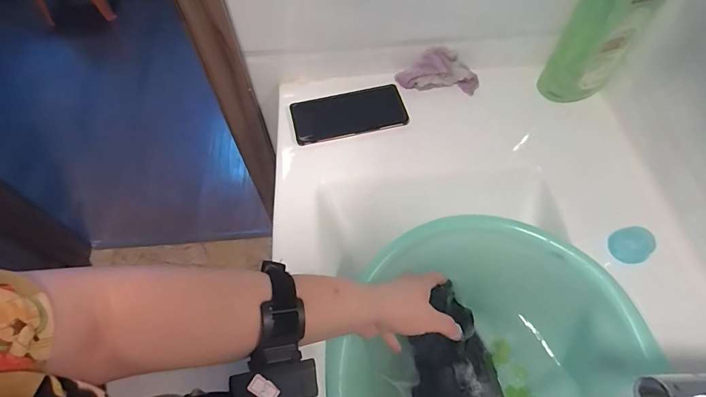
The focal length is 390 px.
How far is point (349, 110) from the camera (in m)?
0.586
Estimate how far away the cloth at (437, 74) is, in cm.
61.9
